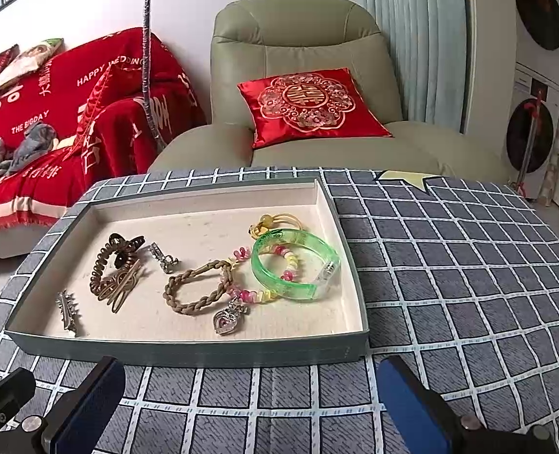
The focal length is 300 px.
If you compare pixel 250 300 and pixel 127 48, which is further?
pixel 127 48

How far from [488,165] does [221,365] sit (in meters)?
0.840

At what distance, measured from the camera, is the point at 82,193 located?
0.840 meters

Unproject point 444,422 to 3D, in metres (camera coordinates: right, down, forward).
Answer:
(0.047, 0.050, 0.060)

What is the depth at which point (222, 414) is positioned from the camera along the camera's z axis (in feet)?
0.510

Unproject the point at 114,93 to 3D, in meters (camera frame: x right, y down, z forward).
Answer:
(-0.554, -0.496, 0.862)

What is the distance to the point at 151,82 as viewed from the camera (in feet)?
3.820

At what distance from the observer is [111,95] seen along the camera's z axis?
854mm

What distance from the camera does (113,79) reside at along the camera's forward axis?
833 mm

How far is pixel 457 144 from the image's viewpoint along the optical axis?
2.527 ft

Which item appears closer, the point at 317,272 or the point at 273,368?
the point at 273,368

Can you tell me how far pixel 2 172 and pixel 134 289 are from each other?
1.485 metres

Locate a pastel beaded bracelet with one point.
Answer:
(260, 295)

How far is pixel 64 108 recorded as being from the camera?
1184 millimetres

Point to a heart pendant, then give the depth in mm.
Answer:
(228, 321), 210 mm

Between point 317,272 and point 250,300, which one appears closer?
point 250,300

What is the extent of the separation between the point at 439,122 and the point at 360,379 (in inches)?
45.25

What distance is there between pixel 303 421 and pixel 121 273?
0.202 metres

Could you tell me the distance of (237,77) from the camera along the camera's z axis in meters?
1.067
